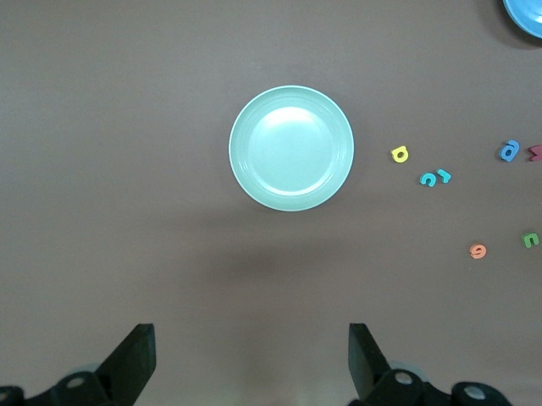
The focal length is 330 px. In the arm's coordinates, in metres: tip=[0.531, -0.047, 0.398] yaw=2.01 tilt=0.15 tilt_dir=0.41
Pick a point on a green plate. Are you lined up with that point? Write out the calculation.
Green plate: at (290, 149)
Where the gripper would land: (268, 187)
Offset right in the image ≈ 0.039 m
Offset up in the image ≈ 0.061 m
Image right, in the arm's axes = (cos(yaw), sin(yaw)) = (cos(2.01), sin(2.01)) = (-0.425, 0.905)
Image up, in the arm's axes = (-sin(yaw), cos(yaw)) = (-0.905, -0.425)
Move = offset right × image right + offset up × image up = 0.039 × (-0.425, 0.905) + 0.061 × (-0.905, -0.425) = (-0.072, 0.009) m
New position = tip + move = (0.531, -0.047) + (-0.072, 0.009) = (0.459, -0.038) m
Distance to move = √((-0.072)² + 0.009²) = 0.073 m
Lined up (within 0.02 m)? 0.073 ≥ 0.02, so no
